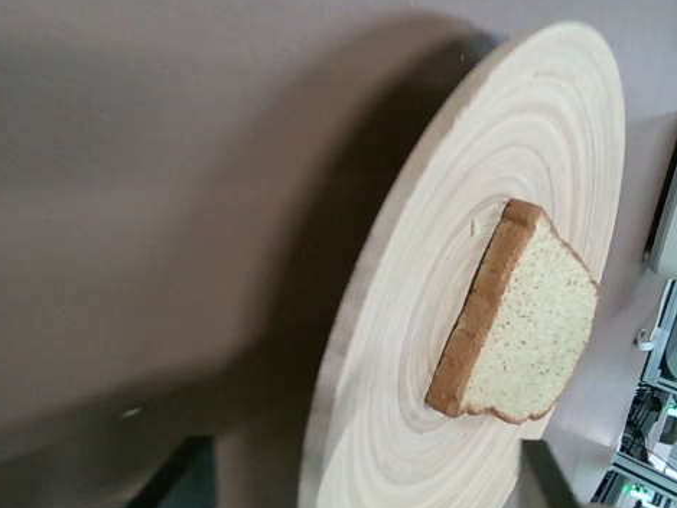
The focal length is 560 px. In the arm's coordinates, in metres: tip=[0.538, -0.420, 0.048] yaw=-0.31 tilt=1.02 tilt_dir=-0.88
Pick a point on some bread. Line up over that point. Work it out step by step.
Bread: pixel (530, 323)
Where the gripper would land: (247, 378)
Error right in the image: about 0.151 m
Error up in the image: about -0.063 m, after correcting for the viewing angle (in raw pixels, the point is above the landing spot)
Image right, in the arm's axes = (cos(yaw), sin(yaw)) = (cos(-0.31), sin(-0.31)) = (0.952, -0.305)
Image up, in the arm's axes = (-sin(yaw), cos(yaw)) = (0.305, 0.952)
Move = error right * image right + error up * image up = 0.151 * (0.952, -0.305) + (-0.063) * (0.305, 0.952) = (0.125, -0.106) m
Goal = tip + move = (0.538, -0.420) + (0.125, -0.106) = (0.663, -0.526) m
Length of the move = sqrt(0.125^2 + (-0.106)^2) = 0.164 m
Lined up to begin with (within 0.02 m)? 0.164 >= 0.02, so no
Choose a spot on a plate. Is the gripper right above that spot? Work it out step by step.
Plate: pixel (415, 468)
Where the gripper would land: (247, 378)
Error right in the image: about 0.070 m
Error up in the image: about -0.113 m
Image right, in the arm's axes = (cos(yaw), sin(yaw)) = (cos(-0.31), sin(-0.31)) = (0.952, -0.305)
Image up, in the arm's axes = (-sin(yaw), cos(yaw)) = (0.305, 0.952)
Move = error right * image right + error up * image up = 0.070 * (0.952, -0.305) + (-0.113) * (0.305, 0.952) = (0.032, -0.129) m
Goal = tip + move = (0.538, -0.420) + (0.032, -0.129) = (0.570, -0.549) m
Length of the move = sqrt(0.032^2 + (-0.129)^2) = 0.133 m
Lined up (within 0.02 m)? 0.133 >= 0.02, so no
